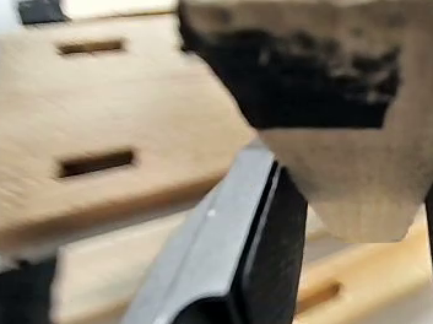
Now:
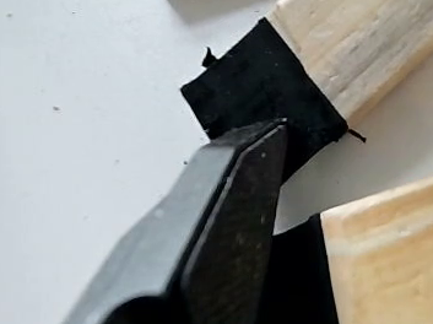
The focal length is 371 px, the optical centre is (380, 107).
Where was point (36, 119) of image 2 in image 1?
out of view
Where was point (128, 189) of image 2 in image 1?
out of view
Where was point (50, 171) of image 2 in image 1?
out of view
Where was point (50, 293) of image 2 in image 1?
out of view
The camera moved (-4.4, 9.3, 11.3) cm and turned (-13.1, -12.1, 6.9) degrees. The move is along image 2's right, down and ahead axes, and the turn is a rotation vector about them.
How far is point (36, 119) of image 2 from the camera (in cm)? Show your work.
Same point in image 1: out of view, so can't triangulate
Depth by eye ≈ 10.8 cm
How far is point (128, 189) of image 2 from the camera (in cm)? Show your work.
Same point in image 1: out of view, so can't triangulate
Depth by eye ≈ 10.2 cm
